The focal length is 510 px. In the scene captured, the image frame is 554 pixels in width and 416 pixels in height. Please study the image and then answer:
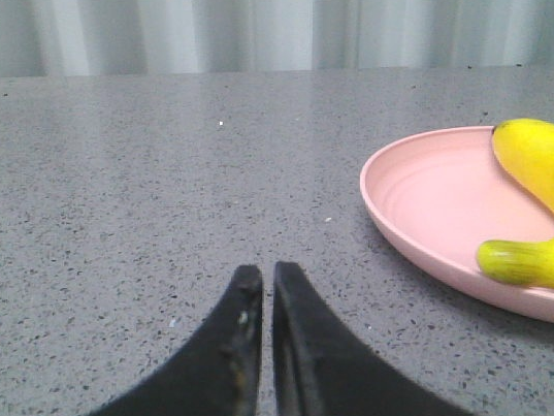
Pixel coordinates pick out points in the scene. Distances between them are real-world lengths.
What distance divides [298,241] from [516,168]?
15.0cm

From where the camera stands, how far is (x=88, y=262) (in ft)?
0.903

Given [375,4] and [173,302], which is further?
[375,4]

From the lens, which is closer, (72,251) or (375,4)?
(72,251)

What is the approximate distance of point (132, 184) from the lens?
0.363m

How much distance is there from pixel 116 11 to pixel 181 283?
0.494 metres

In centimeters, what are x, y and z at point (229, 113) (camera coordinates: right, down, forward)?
(-4.9, -9.7, 51.4)

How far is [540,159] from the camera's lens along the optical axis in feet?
1.002

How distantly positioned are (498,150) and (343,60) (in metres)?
0.373

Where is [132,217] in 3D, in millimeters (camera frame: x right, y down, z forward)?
(-91, 6, 319)

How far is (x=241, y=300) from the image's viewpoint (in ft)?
0.305

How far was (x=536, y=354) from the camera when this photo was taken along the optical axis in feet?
0.713

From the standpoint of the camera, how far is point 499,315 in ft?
0.782

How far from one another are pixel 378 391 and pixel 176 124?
0.443m

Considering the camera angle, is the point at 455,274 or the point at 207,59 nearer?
the point at 455,274

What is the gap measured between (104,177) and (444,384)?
27.3 centimetres

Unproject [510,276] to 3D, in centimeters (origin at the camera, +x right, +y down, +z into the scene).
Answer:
(9.3, 2.7, 20.9)

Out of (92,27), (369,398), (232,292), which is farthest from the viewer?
(92,27)

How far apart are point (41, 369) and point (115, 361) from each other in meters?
0.029

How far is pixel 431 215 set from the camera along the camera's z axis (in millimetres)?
310

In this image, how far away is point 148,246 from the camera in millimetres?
290

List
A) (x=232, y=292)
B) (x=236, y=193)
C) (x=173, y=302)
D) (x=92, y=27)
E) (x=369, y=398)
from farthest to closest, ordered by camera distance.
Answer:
(x=92, y=27), (x=236, y=193), (x=173, y=302), (x=232, y=292), (x=369, y=398)

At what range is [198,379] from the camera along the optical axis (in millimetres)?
68
